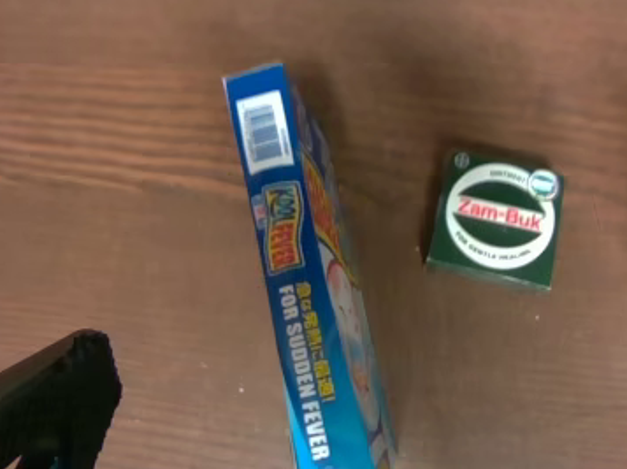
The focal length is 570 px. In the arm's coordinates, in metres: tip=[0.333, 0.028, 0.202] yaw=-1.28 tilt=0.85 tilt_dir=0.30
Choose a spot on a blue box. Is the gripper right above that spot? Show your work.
Blue box: pixel (341, 434)
Where the gripper would land: (370, 378)
Offset right in the picture ≈ -0.009 m
Offset up in the picture ≈ -0.018 m
Picture right, in the arm's axes = (cos(yaw), sin(yaw)) = (cos(-1.28), sin(-1.28)) = (0.287, -0.958)
Picture up, in the arm's axes = (-sin(yaw), cos(yaw)) = (0.958, 0.287)
Move = offset right × picture right + offset up × picture up = -0.009 × (0.287, -0.958) + (-0.018) × (0.958, 0.287) = (-0.020, 0.003) m
New position = tip + move = (0.333, 0.028) + (-0.020, 0.003) = (0.313, 0.031) m
Length of the move = √((-0.020)² + 0.003²) = 0.02022 m
Lined up (within 0.02 m)? 0.02022 ≥ 0.02, so no
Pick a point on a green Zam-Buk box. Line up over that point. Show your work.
Green Zam-Buk box: pixel (494, 241)
Where the gripper would land: (370, 378)
Offset right in the picture ≈ 0.063 m
Offset up in the picture ≈ 0.066 m
Picture right, in the arm's axes = (cos(yaw), sin(yaw)) = (cos(-1.28), sin(-1.28)) = (0.287, -0.958)
Picture up, in the arm's axes = (-sin(yaw), cos(yaw)) = (0.958, 0.287)
Move = offset right × picture right + offset up × picture up = 0.063 × (0.287, -0.958) + 0.066 × (0.958, 0.287) = (0.081, -0.041) m
New position = tip + move = (0.333, 0.028) + (0.081, -0.041) = (0.414, -0.013) m
Length of the move = √(0.081² + (-0.041)²) = 0.091 m
Lined up before moving (within 0.02 m)? 0.091 ≥ 0.02, so no
